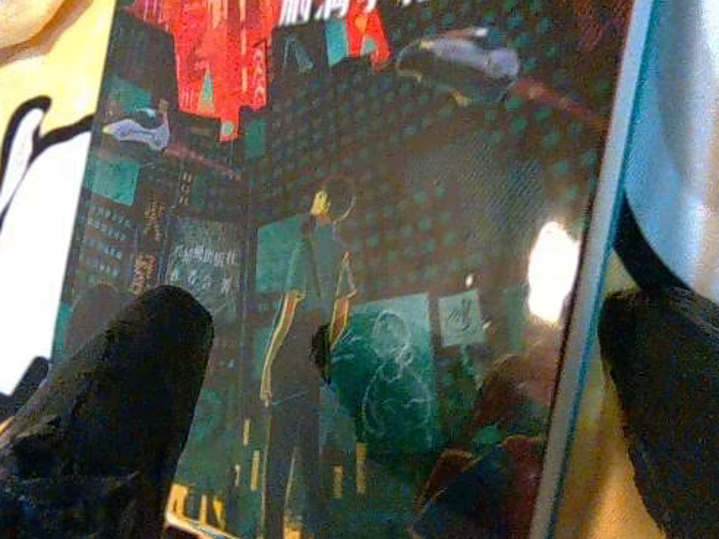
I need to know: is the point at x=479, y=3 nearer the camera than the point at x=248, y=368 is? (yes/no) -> Yes.
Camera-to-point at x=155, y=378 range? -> Roughly 7.8cm.
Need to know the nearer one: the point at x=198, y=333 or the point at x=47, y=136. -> The point at x=198, y=333.
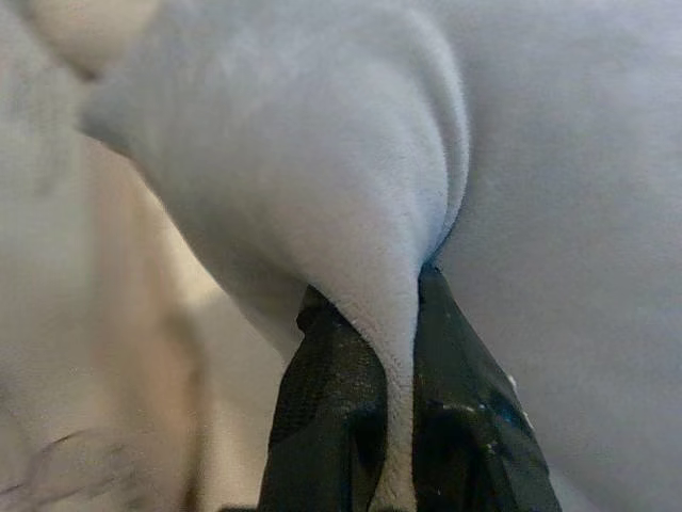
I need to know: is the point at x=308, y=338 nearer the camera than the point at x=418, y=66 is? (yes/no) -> Yes.
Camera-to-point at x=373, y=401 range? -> Roughly 6.0cm.
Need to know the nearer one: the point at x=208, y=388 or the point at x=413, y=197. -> The point at x=413, y=197.
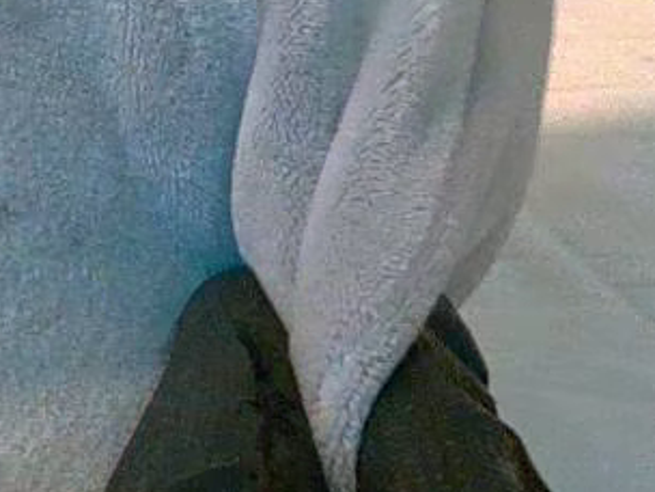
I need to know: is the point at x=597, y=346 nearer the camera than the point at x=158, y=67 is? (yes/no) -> No.
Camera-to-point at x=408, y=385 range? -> Roughly 7.2cm.
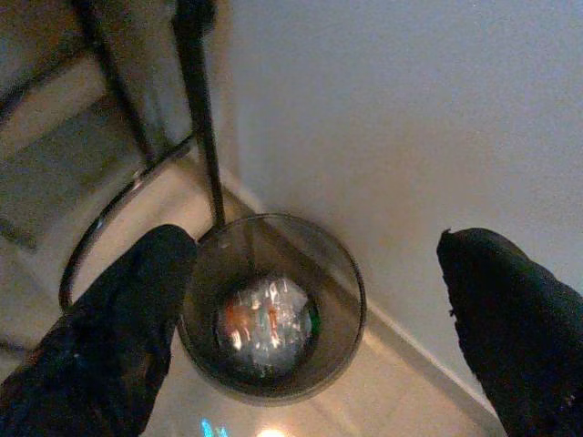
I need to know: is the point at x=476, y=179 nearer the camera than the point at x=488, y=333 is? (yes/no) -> No.
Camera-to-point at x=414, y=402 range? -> Roughly 68.9cm.
